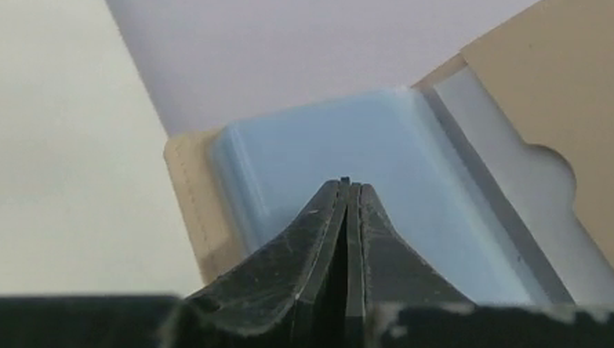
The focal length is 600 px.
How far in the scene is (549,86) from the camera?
173mm

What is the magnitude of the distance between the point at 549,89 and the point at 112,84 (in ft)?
1.914

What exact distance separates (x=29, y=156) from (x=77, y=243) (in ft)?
0.254

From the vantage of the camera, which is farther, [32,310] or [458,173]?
[458,173]

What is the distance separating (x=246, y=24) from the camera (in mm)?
766

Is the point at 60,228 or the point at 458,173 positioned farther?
the point at 60,228

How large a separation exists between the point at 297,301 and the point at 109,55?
2.239 feet

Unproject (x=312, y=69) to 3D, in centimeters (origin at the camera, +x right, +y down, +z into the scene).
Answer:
(0.8, -13.3, 76.1)

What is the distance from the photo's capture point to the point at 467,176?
0.560 ft

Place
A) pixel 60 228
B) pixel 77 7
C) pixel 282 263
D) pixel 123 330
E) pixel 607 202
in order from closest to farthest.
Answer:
pixel 123 330 < pixel 282 263 < pixel 607 202 < pixel 60 228 < pixel 77 7

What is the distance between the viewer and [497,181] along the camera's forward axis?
0.168 meters

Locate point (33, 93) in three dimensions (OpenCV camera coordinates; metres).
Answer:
(-0.231, -0.070, 0.531)

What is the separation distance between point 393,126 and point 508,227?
1.69 inches

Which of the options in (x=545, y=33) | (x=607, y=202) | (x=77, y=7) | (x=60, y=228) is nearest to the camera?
(x=607, y=202)

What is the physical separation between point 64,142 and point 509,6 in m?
0.524

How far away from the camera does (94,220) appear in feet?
1.762

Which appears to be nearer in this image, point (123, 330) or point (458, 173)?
point (123, 330)

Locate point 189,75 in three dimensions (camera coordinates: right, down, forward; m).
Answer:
(-0.149, -0.128, 0.784)

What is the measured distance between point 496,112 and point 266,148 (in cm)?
7.0

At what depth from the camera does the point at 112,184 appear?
587mm

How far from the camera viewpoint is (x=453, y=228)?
0.158 metres

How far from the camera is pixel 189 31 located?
30.64 inches

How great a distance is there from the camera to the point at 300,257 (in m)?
0.096
